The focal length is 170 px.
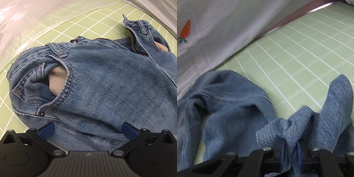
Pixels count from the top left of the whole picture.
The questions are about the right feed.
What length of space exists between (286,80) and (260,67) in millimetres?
93

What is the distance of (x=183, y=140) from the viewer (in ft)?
1.083

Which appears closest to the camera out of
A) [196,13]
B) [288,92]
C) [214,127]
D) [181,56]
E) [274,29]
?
[214,127]

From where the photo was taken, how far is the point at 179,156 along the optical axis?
30.8cm

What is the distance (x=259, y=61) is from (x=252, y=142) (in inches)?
8.90

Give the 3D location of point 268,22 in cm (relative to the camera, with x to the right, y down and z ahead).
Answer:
(0.2, -20.0, 47.3)

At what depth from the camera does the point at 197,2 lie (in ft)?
1.175

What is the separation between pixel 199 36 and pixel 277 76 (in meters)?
0.251

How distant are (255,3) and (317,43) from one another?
0.682ft

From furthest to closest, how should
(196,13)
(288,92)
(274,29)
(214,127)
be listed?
1. (274,29)
2. (196,13)
3. (288,92)
4. (214,127)

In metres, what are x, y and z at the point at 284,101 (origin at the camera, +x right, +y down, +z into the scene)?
(0.035, 0.025, 0.307)

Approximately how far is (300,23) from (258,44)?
0.473ft

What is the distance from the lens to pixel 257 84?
36.5 cm

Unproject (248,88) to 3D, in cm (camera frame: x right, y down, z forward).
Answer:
(-3.5, 0.0, 34.9)

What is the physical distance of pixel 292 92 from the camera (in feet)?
1.029

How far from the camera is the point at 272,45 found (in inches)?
17.62

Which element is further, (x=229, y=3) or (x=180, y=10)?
(x=229, y=3)

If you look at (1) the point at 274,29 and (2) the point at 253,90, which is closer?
(2) the point at 253,90

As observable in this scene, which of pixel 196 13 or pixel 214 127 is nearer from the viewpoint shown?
pixel 214 127

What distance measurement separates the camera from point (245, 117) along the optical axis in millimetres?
277

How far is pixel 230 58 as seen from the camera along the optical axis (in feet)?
1.603

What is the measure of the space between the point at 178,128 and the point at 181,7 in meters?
0.298

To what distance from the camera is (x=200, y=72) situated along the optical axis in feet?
1.573
